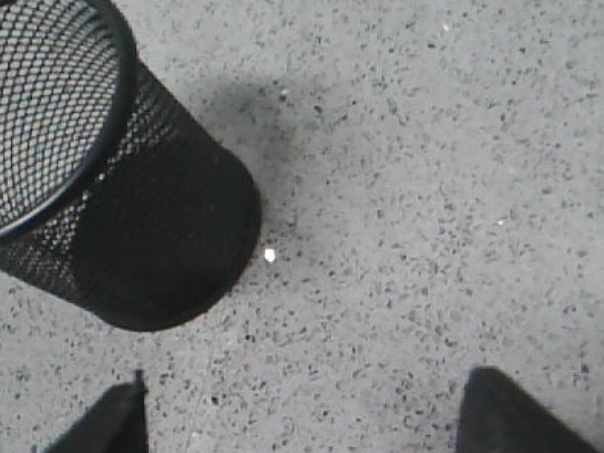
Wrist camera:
Q1. What distance separates the spot at pixel 118,68 from the camera? Measure in m.
A1. 0.206 m or so.

Q2. Give me the depth of the spot at pixel 6,68. Measure in m.
A2. 0.253 m or so.

Q3. At what distance from the camera does the spot at pixel 368,248 appear? Measure in m.
A3. Approximately 0.265 m.

Q4. i need the depth for the spot at pixel 529,293
Measure in m.
A4. 0.239 m, roughly.

Q5. The spot at pixel 106,297: more than 0.1 m from the lens or not?
A5. yes

Q6. Estimate the camera's range to the spot at pixel 521,77. Measure in m.
A6. Approximately 0.271 m.

Q7. how far away is the spot at pixel 25,112 from the camera in this shot
Measure in m.
A7. 0.272 m from the camera.

